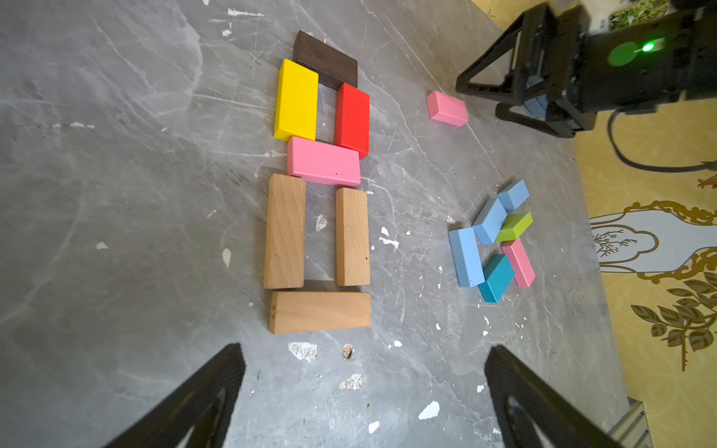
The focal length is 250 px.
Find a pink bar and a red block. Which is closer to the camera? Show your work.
Pink bar: at (319, 162), depth ≈ 19.8 cm
Red block: at (352, 100), depth ≈ 23.0 cm
Comparison: 19.8 < 23.0
Closer: pink bar
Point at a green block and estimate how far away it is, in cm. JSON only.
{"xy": [519, 221], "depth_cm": 32.7}
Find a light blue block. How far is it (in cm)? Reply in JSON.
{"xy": [464, 246], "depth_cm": 27.8}
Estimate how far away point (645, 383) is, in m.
0.509
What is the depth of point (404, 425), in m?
0.209
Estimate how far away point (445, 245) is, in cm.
28.2
